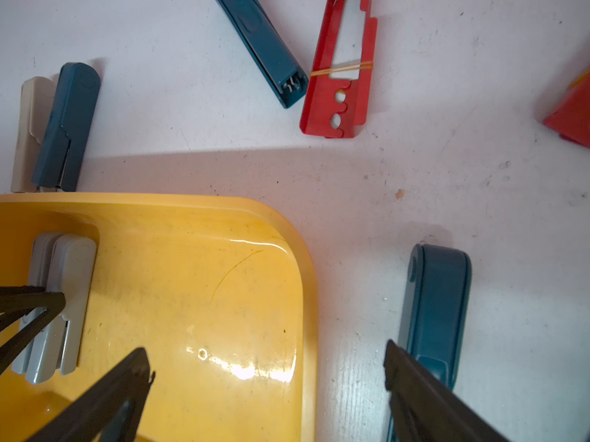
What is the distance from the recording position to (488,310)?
0.172 meters

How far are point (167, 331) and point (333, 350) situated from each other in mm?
159

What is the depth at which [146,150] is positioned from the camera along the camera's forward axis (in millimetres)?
256

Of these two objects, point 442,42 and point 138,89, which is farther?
point 138,89

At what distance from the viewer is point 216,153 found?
234 mm

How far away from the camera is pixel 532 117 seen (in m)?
0.175

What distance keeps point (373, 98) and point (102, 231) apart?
12.01 inches

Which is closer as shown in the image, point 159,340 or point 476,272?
point 476,272

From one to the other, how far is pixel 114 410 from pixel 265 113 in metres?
0.213

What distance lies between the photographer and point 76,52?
0.989 feet

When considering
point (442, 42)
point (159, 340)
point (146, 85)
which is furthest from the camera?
point (146, 85)

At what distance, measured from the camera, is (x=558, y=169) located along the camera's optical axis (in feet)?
0.557

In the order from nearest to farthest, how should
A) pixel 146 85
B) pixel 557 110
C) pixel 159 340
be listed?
pixel 557 110
pixel 159 340
pixel 146 85

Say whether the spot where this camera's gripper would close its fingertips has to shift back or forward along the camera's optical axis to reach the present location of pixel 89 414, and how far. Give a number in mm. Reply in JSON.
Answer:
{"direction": "back", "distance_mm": 39}

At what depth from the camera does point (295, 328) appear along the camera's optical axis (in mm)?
202

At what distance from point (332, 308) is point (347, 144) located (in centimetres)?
12.1

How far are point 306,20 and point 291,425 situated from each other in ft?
1.043

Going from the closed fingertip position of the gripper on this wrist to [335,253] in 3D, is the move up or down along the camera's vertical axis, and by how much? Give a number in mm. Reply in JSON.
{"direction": "up", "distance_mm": 26}

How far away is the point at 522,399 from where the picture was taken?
0.165 meters

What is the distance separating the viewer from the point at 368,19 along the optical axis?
7.26 inches

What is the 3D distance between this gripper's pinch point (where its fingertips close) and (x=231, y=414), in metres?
0.162

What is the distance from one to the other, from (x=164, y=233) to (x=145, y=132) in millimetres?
108

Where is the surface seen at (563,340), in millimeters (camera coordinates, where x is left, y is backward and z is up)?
(-159, -163, -67)

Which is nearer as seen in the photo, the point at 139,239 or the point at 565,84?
the point at 565,84

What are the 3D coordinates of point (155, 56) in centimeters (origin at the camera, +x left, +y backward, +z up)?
(15.8, -26.5, 17.2)

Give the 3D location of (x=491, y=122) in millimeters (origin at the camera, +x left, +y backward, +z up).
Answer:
(-132, -180, 63)

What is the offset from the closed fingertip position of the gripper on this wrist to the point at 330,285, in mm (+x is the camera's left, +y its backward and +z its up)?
(-35, -103, 4)
